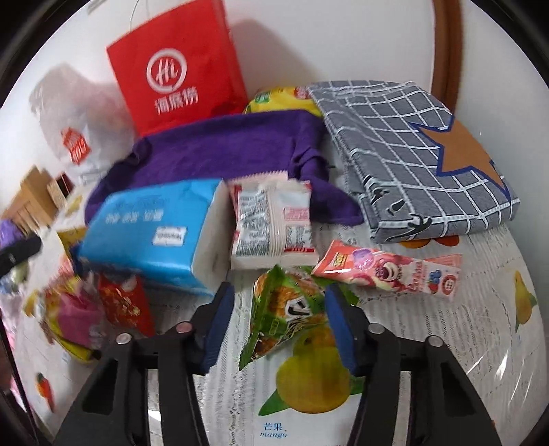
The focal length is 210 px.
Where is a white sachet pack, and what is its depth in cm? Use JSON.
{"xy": [271, 226], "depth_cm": 15.2}
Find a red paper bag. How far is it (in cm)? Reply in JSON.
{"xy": [178, 65], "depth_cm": 23.7}
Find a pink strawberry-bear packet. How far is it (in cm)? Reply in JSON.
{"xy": [388, 271], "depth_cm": 13.2}
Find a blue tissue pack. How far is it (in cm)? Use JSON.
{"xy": [151, 233], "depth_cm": 13.3}
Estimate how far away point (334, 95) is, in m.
0.297
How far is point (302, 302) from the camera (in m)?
0.105
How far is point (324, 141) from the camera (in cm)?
28.2
